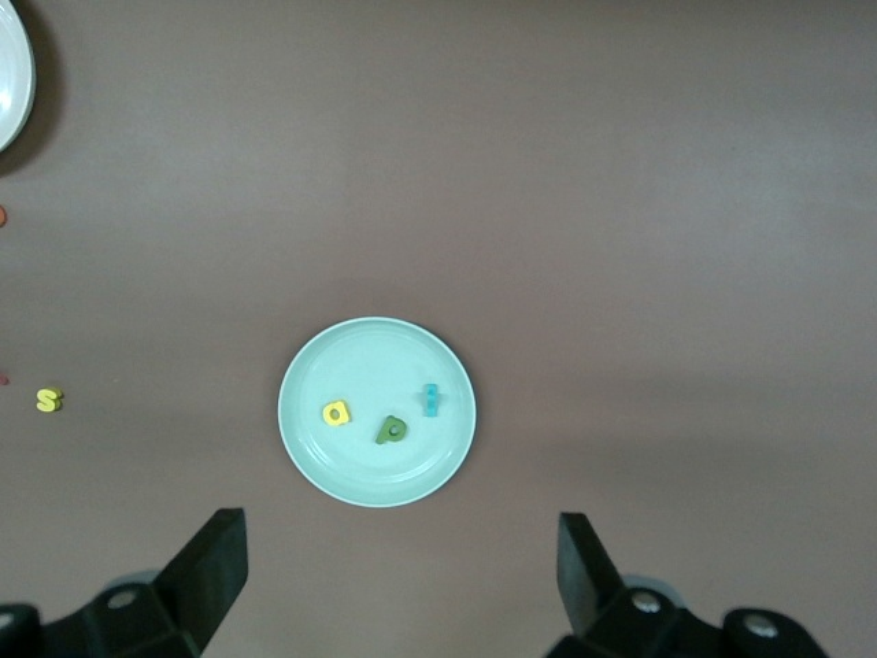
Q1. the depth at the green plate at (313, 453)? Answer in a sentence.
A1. Judging by eye, the green plate at (313, 453) is 55.6 cm from the camera.

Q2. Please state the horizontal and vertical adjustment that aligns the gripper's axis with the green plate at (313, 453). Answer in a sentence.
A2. In the end effector's frame, pointing the fingers straight at the green plate at (313, 453) calls for a shift of 12.1 cm to the left and 11.3 cm down.

